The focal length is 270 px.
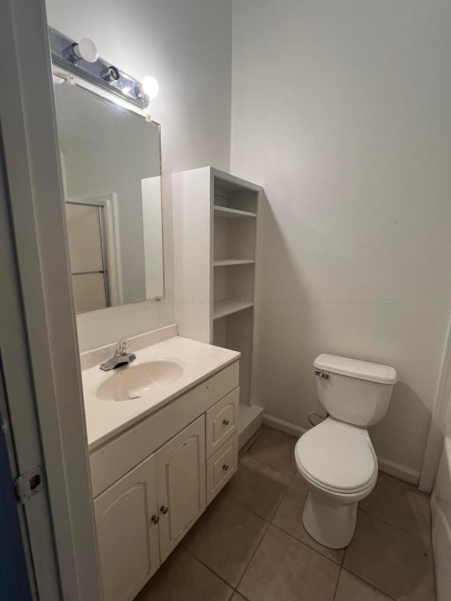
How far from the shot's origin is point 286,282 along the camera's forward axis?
1.91 m

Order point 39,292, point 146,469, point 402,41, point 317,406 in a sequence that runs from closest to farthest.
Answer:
1. point 39,292
2. point 146,469
3. point 402,41
4. point 317,406

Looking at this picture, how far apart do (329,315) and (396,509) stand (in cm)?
112

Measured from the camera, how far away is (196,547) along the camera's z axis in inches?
51.1

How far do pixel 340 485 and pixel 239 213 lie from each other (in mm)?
1483

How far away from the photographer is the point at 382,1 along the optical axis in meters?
1.38

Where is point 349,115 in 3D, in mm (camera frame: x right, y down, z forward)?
(697, -1041, 1547)

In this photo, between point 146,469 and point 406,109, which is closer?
point 146,469

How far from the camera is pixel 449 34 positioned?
128 cm

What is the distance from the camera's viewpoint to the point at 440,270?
1440 millimetres

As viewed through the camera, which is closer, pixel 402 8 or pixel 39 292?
pixel 39 292

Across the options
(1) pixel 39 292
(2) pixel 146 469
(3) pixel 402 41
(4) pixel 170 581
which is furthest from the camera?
(3) pixel 402 41

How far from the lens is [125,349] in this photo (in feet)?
4.25

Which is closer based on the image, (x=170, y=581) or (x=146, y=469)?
(x=146, y=469)

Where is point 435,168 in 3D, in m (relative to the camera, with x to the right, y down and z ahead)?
(1.06, -0.67, 1.39)

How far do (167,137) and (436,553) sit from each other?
2.38 m

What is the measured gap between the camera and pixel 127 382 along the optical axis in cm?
128

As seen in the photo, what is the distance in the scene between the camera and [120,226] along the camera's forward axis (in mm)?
1328

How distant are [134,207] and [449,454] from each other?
6.37ft

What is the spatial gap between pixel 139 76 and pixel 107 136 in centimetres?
36

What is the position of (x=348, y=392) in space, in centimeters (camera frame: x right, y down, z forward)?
(70, 52, 156)

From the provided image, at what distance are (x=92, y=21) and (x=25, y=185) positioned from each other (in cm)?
117

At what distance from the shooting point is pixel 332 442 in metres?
1.42
